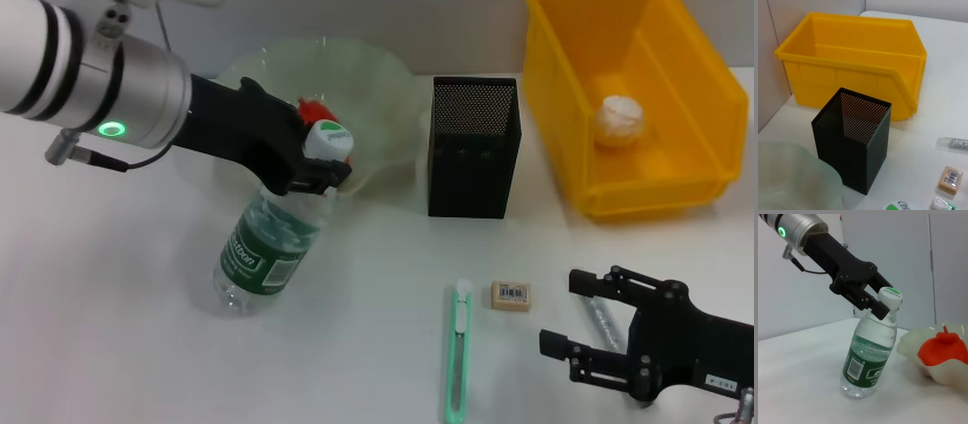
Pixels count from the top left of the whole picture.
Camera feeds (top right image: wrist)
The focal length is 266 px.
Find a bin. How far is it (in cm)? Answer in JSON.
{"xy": [851, 78], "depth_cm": 39.3}
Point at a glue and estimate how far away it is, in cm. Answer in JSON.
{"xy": [958, 144], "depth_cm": 39.3}
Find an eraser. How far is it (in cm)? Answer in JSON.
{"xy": [951, 179], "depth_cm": 35.1}
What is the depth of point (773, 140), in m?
0.436
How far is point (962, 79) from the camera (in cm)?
51.2
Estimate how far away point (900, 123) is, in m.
0.443
